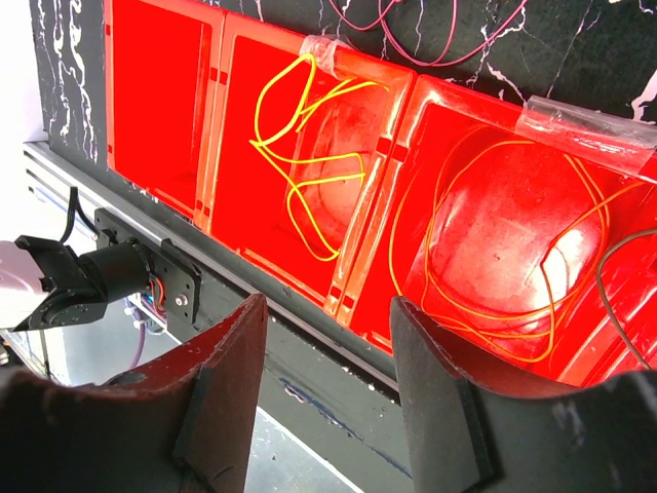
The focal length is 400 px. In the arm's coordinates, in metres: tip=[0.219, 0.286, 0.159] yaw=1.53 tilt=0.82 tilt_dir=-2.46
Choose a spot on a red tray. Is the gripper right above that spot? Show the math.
Red tray: at (162, 43)
Spot straight below the gripper: (456, 228)
Gap right in the picture: about -0.226 m
Gap up in the picture: about 0.129 m
Picture right, in the arm's axes = (cos(yaw), sin(yaw)) = (cos(1.53), sin(1.53)) = (0.041, 0.999)
Picture up, in the arm's axes = (-sin(yaw), cos(yaw)) = (-0.999, 0.041)
Move = gap right * picture right + gap up * picture up = -0.226 * (0.041, 0.999) + 0.129 * (-0.999, 0.041) = (-0.138, -0.220) m
Target = tip + move = (0.219, 0.286) + (-0.138, -0.220) = (0.081, 0.066) m
Length of the move = sqrt((-0.138)^2 + (-0.220)^2) = 0.260 m
Lined up (within 0.02 m)? 0.260 >= 0.02, so no
